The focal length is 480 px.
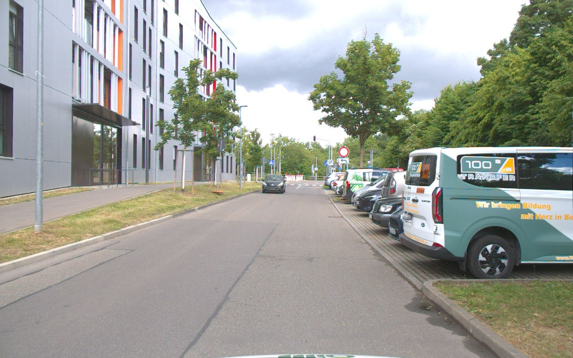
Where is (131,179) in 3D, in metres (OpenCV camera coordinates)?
(-10.71, 0.19, 32.35)

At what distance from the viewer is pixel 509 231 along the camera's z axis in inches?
290

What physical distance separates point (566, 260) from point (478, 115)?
21.3m

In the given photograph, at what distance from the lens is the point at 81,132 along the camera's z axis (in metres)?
23.0

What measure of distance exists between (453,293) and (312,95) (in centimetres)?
2210

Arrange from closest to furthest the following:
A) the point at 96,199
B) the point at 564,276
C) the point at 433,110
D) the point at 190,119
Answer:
the point at 564,276
the point at 96,199
the point at 190,119
the point at 433,110

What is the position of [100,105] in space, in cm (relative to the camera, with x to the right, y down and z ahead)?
(-1029, -363, 2603)

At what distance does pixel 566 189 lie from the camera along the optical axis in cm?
716

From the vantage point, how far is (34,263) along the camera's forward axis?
762 centimetres

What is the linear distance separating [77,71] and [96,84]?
267cm

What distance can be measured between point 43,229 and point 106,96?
2059 cm

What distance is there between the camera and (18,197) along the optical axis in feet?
53.5

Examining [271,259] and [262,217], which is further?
[262,217]

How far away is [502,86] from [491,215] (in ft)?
77.5

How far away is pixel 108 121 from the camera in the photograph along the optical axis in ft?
87.7

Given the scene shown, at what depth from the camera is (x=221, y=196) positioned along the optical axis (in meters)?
26.5

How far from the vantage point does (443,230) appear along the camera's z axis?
7126 millimetres

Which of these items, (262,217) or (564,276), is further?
(262,217)

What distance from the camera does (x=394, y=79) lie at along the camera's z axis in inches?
1123

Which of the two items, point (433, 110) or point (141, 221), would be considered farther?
point (433, 110)

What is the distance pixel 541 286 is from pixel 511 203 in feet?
3.87

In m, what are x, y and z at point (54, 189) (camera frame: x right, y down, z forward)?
(-9.53, 0.51, 19.38)

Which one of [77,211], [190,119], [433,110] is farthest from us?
[433,110]
